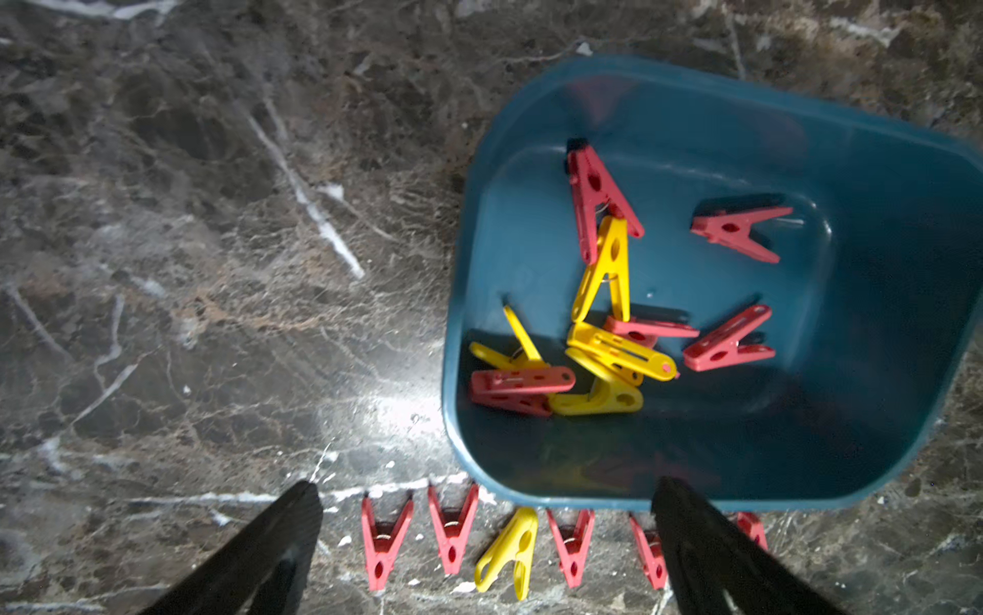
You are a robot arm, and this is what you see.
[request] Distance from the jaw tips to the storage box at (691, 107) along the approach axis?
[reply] Around 88mm.
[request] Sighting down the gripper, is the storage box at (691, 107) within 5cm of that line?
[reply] Nope.
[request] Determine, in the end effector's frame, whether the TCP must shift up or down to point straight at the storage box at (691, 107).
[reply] Up.
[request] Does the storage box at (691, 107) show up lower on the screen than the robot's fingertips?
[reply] Nope.
